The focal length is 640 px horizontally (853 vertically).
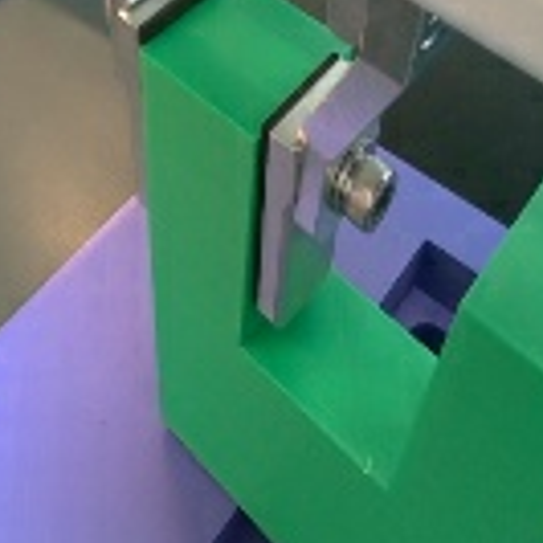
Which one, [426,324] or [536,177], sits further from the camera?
[536,177]

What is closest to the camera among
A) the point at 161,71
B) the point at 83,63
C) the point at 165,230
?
the point at 161,71

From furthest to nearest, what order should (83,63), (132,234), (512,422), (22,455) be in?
1. (83,63)
2. (132,234)
3. (22,455)
4. (512,422)

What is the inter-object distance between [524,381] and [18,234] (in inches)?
10.65

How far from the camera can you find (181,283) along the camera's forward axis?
0.153 meters

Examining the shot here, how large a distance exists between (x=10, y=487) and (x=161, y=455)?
0.047 m

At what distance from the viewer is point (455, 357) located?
10.6cm

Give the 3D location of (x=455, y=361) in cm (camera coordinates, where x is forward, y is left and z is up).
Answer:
(10.6, -2.9, -1.1)

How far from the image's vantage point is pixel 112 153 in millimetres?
346

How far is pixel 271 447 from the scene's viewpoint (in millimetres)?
158

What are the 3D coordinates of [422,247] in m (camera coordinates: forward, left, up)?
(0.250, -0.056, 0.006)

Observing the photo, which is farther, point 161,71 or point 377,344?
point 377,344

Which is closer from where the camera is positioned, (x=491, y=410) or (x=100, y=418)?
(x=491, y=410)

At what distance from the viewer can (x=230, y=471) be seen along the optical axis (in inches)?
7.10

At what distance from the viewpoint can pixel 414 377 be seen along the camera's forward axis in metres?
0.150

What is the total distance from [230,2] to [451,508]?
0.288 ft

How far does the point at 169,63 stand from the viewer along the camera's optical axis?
0.125m

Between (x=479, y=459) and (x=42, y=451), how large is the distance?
5.32 inches

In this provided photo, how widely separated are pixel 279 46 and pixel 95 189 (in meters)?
0.223

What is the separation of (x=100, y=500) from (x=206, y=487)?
3.2 centimetres

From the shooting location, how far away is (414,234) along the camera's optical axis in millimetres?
250

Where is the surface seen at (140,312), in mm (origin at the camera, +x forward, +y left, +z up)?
(224, 47, -11)

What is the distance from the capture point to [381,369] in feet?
0.493
